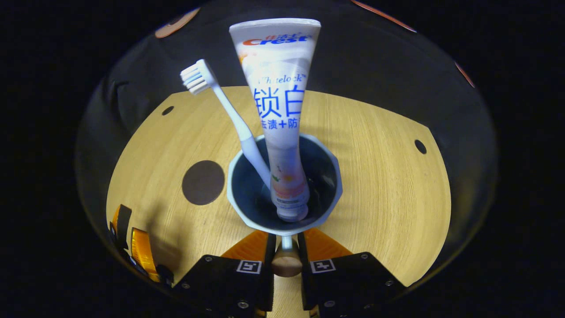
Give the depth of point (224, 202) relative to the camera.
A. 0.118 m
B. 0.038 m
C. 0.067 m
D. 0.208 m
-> D. 0.208 m
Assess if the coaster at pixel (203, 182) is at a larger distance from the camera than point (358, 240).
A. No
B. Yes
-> B. Yes
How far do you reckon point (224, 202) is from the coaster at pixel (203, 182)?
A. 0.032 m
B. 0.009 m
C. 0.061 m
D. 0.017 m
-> C. 0.061 m
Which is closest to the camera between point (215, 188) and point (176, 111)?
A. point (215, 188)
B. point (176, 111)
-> A. point (215, 188)
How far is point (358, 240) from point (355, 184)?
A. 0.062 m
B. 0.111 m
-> B. 0.111 m
